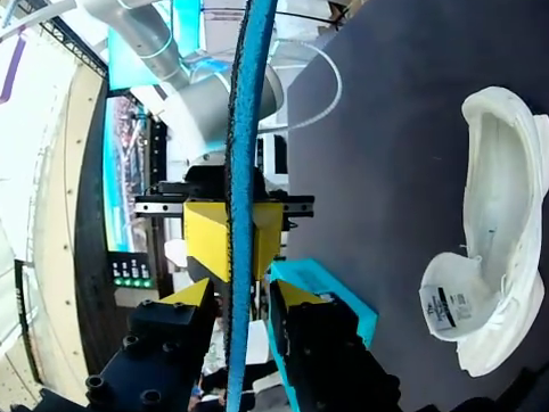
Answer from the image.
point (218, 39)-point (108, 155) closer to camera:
Point (218, 39)
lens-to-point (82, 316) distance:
4.06 m
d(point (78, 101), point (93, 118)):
0.67 m
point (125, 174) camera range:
5.39 m
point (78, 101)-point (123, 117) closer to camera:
Point (78, 101)
